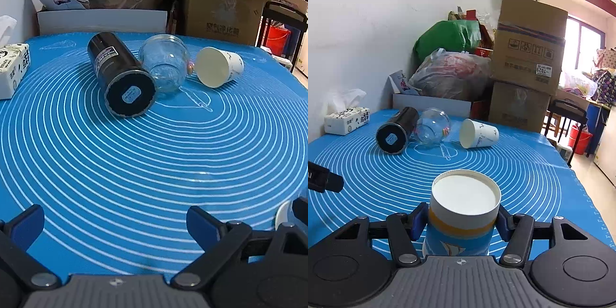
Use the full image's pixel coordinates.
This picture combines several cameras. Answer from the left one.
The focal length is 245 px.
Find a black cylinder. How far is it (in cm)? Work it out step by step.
Pixel: (120, 79)
Opposite edges: (99, 81), (141, 66)
Apparent span = sqrt((141 - 99)^2 + (81 - 66)^2) = 45 px
True span: about 5.6 cm
Distance from the camera = focal length * true span / apparent span = 245 * 5.6 / 45 = 30.5 cm
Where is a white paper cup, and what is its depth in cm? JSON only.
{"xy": [219, 65], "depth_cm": 35.7}
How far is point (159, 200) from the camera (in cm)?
22.3
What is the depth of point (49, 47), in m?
0.528
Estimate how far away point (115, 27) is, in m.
0.603
